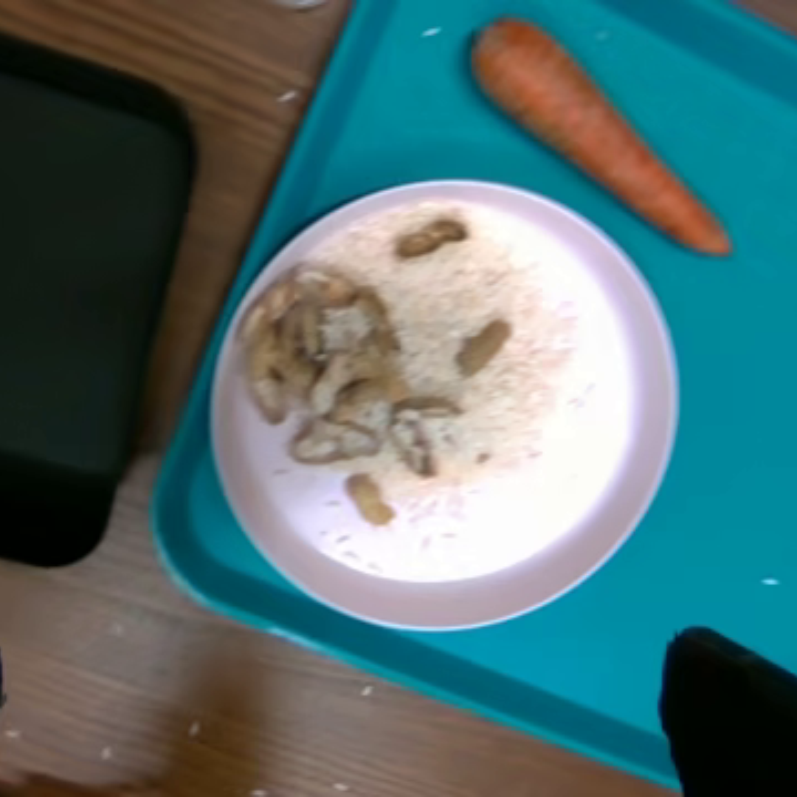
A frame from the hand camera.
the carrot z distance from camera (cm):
25.2
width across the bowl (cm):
18.6
